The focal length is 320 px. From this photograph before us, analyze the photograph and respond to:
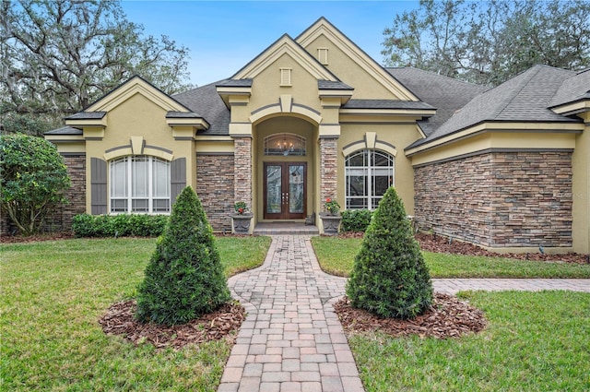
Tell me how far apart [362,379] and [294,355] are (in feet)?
2.37

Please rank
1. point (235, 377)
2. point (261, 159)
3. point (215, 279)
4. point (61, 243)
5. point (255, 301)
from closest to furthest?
point (235, 377)
point (215, 279)
point (255, 301)
point (61, 243)
point (261, 159)

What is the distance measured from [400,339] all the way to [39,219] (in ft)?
42.5

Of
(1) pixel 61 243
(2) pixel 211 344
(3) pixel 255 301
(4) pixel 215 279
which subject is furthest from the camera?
(1) pixel 61 243

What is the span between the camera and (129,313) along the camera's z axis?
13.5ft

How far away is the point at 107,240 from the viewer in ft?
33.2

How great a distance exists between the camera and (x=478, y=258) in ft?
24.1

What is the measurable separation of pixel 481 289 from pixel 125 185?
11.0m

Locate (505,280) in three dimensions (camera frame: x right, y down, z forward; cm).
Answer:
(381, 153, 582)

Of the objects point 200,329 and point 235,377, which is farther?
point 200,329

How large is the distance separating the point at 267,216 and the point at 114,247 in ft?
21.5

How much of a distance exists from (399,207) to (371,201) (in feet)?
27.5

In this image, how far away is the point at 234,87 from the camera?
36.1ft

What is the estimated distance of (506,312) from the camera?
13.8 ft

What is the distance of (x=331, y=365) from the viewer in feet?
9.85

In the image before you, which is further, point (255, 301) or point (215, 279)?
point (255, 301)

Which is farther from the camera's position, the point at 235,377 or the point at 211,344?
the point at 211,344

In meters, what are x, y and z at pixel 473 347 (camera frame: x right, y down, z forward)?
(1.82, 1.54, 3.29)

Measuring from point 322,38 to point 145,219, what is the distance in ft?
33.0

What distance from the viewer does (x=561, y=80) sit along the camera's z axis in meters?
9.46

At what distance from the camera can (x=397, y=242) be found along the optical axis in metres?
4.04

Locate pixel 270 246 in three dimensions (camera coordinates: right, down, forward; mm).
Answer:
(-701, 1455, 9242)

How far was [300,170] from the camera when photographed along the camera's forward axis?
14.1m
